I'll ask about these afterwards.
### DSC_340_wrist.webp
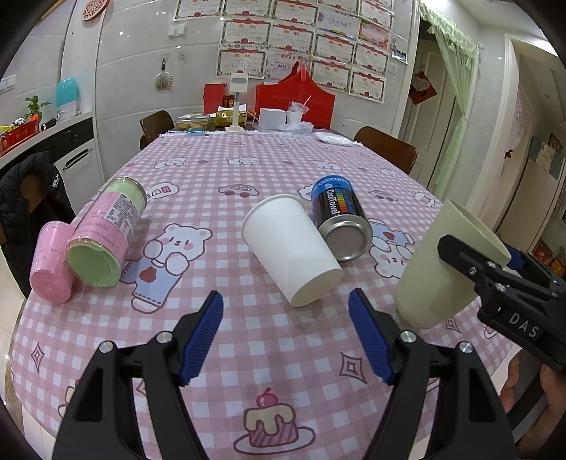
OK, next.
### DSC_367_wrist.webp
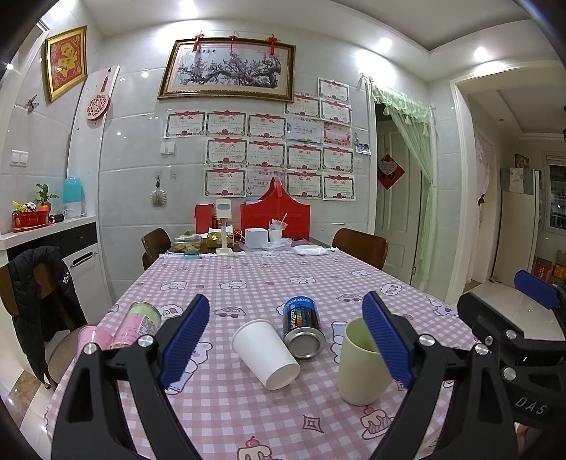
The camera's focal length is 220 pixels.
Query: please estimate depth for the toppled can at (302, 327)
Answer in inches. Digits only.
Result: 11.7
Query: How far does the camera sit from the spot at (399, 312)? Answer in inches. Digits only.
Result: 17.4
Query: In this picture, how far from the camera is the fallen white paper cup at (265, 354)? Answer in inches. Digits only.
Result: 9.9
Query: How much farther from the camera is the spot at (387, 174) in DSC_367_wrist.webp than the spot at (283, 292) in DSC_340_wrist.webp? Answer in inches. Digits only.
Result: 82.4
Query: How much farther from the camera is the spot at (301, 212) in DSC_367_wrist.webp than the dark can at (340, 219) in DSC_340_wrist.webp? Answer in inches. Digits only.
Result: 43.0
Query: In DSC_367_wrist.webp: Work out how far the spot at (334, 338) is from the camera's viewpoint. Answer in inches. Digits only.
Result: 14.3
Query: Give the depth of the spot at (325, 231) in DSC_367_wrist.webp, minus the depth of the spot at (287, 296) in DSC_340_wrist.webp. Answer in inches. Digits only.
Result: 56.3
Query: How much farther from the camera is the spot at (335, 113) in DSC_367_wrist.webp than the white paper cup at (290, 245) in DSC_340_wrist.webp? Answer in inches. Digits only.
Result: 50.6
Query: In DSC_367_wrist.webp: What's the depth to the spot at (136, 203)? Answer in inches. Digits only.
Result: 47.4
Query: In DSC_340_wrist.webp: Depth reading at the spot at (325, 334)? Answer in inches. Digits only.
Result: 6.9
